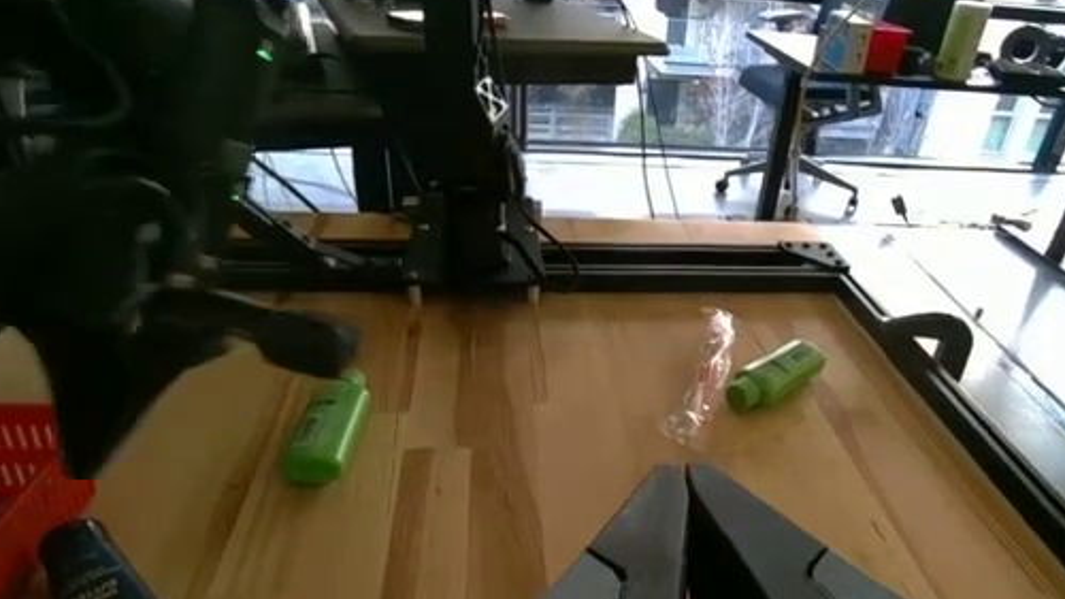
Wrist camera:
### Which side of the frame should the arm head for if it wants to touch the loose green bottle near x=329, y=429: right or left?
left

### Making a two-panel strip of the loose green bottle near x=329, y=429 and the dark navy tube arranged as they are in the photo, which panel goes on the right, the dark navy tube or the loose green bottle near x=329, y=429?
the loose green bottle

